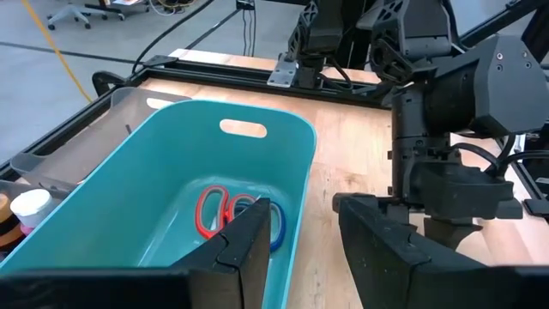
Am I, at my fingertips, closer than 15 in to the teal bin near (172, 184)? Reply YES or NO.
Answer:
YES
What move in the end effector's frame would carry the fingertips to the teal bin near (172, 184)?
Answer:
left: 5.7 in; down: 3.9 in; forward: 8.9 in
